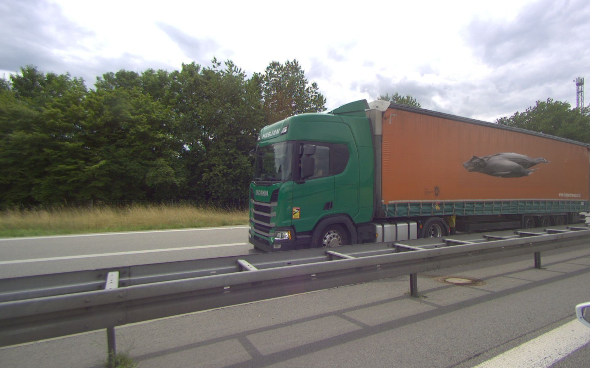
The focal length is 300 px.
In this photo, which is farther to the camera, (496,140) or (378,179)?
(496,140)

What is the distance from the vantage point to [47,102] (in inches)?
989

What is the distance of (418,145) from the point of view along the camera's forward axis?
876 cm

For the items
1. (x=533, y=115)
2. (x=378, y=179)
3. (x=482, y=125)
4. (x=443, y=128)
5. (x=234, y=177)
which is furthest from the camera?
(x=533, y=115)

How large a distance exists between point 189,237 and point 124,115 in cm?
2179

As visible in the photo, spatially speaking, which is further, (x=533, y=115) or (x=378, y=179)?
(x=533, y=115)

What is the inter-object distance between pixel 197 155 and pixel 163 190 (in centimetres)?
474

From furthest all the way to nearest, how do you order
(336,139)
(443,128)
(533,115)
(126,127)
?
(533,115) > (126,127) > (443,128) > (336,139)

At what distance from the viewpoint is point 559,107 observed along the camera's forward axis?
3788 cm

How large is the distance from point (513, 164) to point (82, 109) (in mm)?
28648

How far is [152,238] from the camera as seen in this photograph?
32.3ft

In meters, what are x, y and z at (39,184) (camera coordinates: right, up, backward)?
(-18.69, 0.11, -21.94)

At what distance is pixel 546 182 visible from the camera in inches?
500

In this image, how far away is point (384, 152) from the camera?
8.18m

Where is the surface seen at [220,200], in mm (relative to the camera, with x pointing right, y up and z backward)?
(-7458, -1328, -29415)

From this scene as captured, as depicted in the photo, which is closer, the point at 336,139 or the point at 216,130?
the point at 336,139

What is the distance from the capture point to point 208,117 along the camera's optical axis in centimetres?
3073

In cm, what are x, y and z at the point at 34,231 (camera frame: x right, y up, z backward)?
(-1050, -173, -1208)

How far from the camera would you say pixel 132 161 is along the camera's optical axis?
2529cm

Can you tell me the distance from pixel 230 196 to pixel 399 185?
22.8 m

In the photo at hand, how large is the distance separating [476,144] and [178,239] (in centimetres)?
1027

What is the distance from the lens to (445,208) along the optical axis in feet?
30.9

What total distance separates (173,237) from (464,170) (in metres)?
9.73
